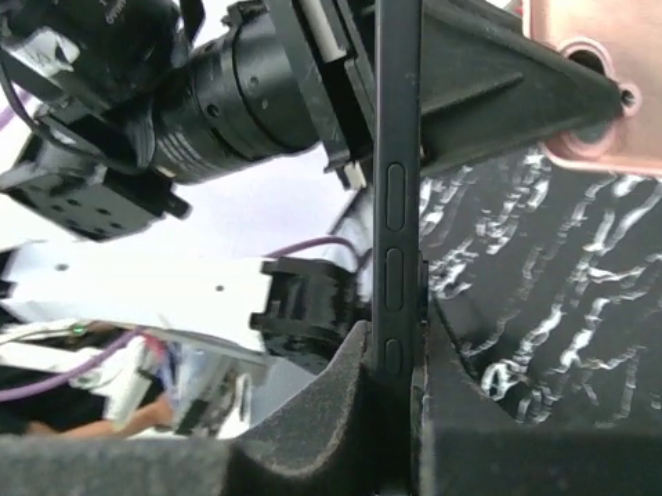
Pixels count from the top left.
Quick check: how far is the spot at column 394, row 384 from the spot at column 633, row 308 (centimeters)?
29.6 cm.

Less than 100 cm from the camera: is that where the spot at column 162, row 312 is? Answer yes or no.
Yes.

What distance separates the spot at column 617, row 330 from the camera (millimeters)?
349 mm.

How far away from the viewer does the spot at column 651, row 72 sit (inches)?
7.1 in.

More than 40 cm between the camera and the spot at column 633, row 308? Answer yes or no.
No.

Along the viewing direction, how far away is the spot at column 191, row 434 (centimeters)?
104.5 cm.

